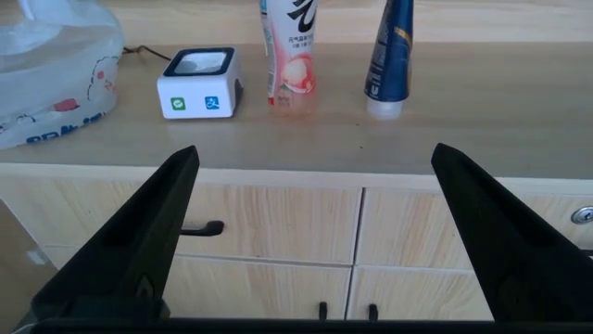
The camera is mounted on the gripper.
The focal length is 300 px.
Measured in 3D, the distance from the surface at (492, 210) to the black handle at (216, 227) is 311 mm.
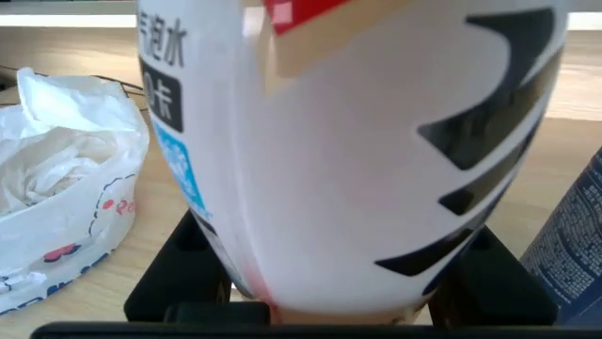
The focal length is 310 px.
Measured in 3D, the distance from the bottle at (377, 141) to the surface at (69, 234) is 325 mm.
